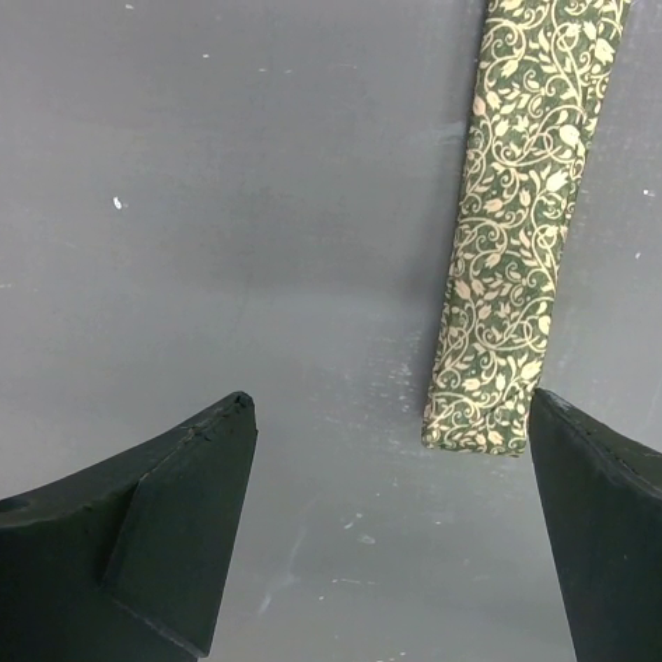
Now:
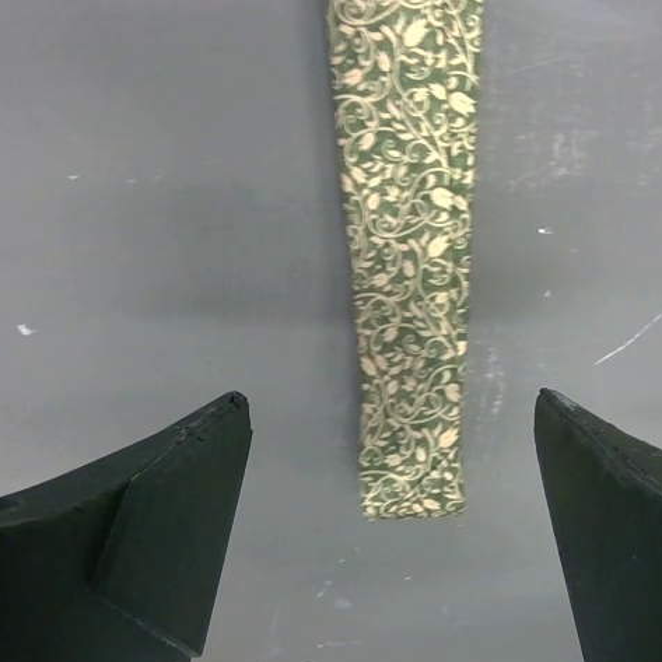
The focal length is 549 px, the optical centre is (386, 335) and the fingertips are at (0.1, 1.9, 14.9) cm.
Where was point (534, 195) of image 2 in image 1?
[646, 156]
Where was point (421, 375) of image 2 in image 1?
[518, 303]
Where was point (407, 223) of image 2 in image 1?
[531, 154]
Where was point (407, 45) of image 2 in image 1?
out of view
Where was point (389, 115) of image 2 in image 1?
[538, 45]
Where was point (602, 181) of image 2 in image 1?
out of view
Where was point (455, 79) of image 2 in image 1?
[603, 25]
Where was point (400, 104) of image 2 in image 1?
[552, 36]
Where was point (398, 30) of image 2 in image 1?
out of view
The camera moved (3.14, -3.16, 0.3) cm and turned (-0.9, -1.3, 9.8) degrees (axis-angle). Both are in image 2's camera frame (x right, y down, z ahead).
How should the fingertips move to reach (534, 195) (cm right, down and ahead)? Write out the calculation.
In image 1: (646, 156)
Lens distortion: small
With the camera's turn undone = (646, 156) rotated by (0.9, 1.3, -9.8) degrees = (627, 101)
Disparity in y = 101 - 195 = -94 px
Pixels from centre = 101 - 335 = -234 px
Depth = (focal length * move down - pixels from centre * move ahead) / disparity = (549 * (-3.16) - (-234) * 0.3) / (-94) = (-1734.84 - (-70.2)) / (-94) = -1664.64 / (-94) = 17.7 cm
Right of the camera = (x - centre x) * depth / focal length = (534 - 386) * 17.7 / 549 = 4.8 cm
Down from the camera = (y - centre y) * depth / focal length = (195 - 335) * 17.7 / 549 = -4.5 cm
Offset = (right, down, depth) - fingertips = (4.8, -4.5, 17.7) - (0.1, 1.9, 14.9) = (4.7, -6.4, 2.8) cm
Between the fingers? no
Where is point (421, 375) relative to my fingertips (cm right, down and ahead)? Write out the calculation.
In image 1: (518, 303)
Lens distortion: small
With the camera's turn undone = (518, 303) rotated by (0.9, 1.3, -9.8) degrees = (523, 271)
Disparity in y = 271 - 375 = -104 px
Pixels from centre = 271 - 335 = -64 px
Depth = (focal length * move down - pixels from centre * move ahead) / disparity = (549 * (-3.16) - (-64) * 0.3) / (-104) = (-1734.84 - (-19.2)) / (-104) = -1715.64 / (-104) = 16.5 cm
Right of the camera = (x - centre x) * depth / focal length = (421 - 386) * 16.5 / 549 = 1.1 cm
Down from the camera = (y - centre y) * depth / focal length = (375 - 335) * 16.5 / 549 = 1.2 cm
Offset = (right, down, depth) - fingertips = (1.1, 1.2, 16.5) - (0.1, 1.9, 14.9) = (1.0, -0.7, 1.6) cm
Between the fingers? no
